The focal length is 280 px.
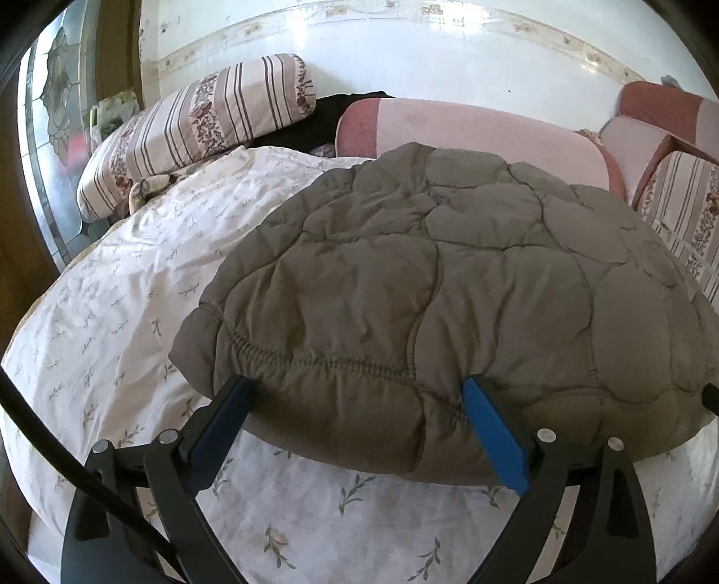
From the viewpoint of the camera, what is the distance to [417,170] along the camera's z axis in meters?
0.247

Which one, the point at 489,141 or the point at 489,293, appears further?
the point at 489,141

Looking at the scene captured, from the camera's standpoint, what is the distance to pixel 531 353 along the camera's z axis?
0.102 metres

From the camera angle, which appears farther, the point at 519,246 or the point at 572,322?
the point at 519,246

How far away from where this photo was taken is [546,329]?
106 mm

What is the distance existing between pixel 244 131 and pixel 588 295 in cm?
72.4

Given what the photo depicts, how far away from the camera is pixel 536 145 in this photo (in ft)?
1.571

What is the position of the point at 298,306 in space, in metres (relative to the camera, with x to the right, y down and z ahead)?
(-0.029, 0.003, 0.130)

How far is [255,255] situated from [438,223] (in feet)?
0.398

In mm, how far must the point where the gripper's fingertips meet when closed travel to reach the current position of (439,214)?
125

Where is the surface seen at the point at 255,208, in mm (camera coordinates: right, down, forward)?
(-172, -153, 421)

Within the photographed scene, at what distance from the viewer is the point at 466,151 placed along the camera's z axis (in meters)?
0.256

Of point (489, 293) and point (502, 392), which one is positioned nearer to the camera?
point (502, 392)

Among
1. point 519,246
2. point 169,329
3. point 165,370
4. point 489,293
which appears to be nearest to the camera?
point 489,293

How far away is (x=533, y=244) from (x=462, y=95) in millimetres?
807

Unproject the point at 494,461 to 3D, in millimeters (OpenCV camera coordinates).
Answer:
(45, 53, 72)

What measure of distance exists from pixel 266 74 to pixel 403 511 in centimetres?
78.2

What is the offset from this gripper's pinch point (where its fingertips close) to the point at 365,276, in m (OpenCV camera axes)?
(0.004, -0.047, 0.013)

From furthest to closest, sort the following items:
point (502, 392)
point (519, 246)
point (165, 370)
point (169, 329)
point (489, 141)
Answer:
point (489, 141) → point (169, 329) → point (165, 370) → point (519, 246) → point (502, 392)

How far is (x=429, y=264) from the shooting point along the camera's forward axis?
0.145 meters

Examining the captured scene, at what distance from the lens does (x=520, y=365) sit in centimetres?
10.1

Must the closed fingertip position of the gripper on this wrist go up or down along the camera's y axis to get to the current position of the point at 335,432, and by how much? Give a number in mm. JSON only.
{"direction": "down", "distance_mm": 20}

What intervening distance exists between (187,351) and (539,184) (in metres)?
0.314

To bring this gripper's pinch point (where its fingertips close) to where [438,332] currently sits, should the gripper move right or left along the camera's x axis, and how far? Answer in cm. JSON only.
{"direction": "right", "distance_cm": 3.5}

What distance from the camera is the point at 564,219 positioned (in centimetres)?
16.7

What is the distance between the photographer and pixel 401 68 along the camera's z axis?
2.046 feet

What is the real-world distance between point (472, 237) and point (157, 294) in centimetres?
30.3
